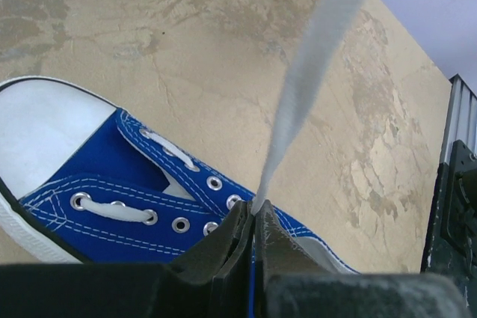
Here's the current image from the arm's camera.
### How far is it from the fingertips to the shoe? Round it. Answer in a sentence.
It's 8 cm.

